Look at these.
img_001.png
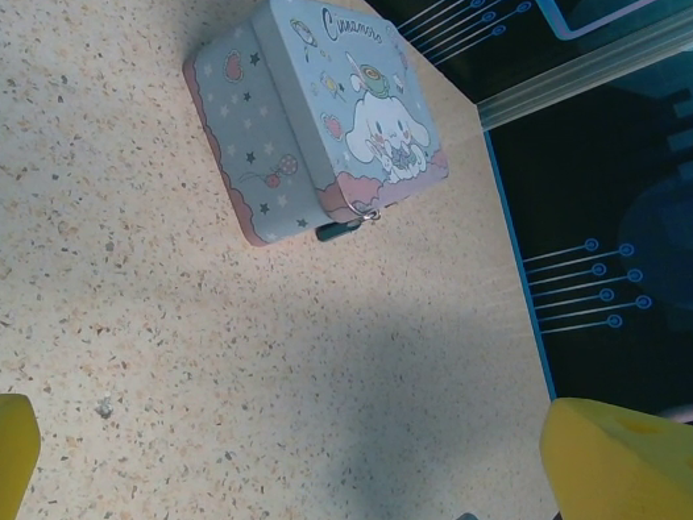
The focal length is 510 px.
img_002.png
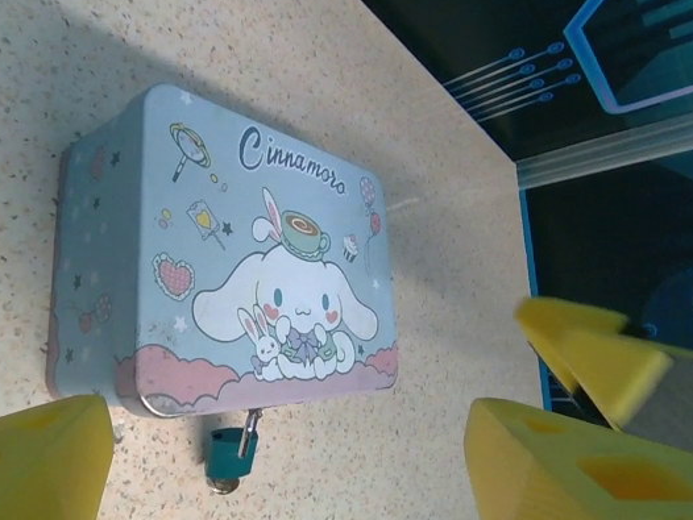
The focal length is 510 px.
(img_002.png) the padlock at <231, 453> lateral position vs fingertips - 1.1 in left.
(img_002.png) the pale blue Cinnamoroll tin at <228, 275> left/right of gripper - Left.
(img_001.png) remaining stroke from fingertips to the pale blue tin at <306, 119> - 7.7 in.
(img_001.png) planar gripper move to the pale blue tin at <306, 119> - 0.3 in right; 0.2 in up.
